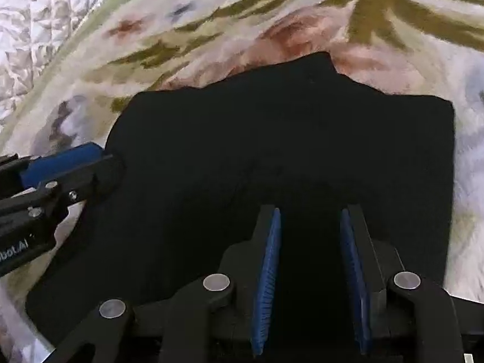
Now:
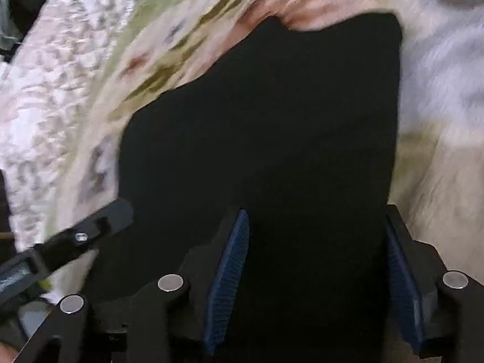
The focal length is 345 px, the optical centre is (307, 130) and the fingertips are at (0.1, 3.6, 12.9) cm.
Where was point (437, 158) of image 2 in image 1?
[472, 243]
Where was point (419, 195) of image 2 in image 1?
[455, 270]
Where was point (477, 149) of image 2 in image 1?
out of view
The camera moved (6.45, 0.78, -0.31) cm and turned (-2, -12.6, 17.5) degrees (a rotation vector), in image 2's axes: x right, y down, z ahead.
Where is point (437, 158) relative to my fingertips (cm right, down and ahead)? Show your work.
Same point in image 1: (472, 243)
Lens distortion: too large to triangulate
Estimated depth ≈ 12.1 cm
Right of the camera ≈ 4.8 cm
Down from the camera ≈ 1.0 cm
Offset = (right, down, depth) − fingertips = (4.8, 1.0, 12.1) − (0.1, 3.6, 12.9) = (4.7, -2.6, -0.8) cm
Is that point where the fingertips would close? no
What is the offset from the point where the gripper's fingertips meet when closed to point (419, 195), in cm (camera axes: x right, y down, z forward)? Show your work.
Same point in image 1: (455, 270)
Lens distortion: too large to triangulate
Estimated depth ≈ 11.8 cm
Right of the camera ≈ 4.0 cm
Down from the camera ≈ 2.3 cm
Offset = (right, down, depth) − fingertips = (4.0, 2.3, 11.8) − (0.1, 3.6, 12.9) = (3.9, -1.3, -1.1) cm
Is that point where the fingertips would close? maybe
